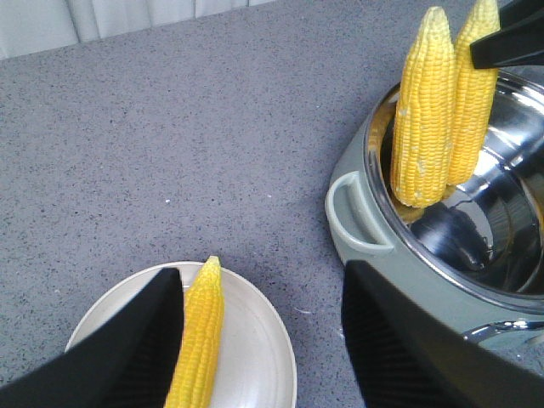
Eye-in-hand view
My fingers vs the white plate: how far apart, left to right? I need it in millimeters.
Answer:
left 2 mm
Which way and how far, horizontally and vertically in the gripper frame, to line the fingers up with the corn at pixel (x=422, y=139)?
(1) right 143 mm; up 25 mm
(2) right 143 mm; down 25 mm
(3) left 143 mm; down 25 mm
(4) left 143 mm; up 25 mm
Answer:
2
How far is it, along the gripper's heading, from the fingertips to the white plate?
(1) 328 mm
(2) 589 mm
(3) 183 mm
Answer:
3
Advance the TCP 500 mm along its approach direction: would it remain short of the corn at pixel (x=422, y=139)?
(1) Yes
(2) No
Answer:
2
